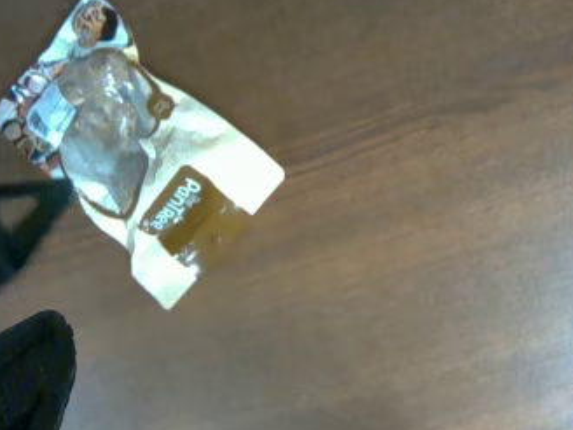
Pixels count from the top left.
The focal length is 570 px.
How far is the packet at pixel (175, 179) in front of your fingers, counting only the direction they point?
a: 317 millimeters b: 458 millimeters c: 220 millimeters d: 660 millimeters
a
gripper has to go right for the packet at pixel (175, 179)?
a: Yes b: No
b
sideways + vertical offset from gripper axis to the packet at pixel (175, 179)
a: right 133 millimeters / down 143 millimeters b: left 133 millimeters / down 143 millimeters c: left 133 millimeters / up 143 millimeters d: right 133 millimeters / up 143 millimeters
b
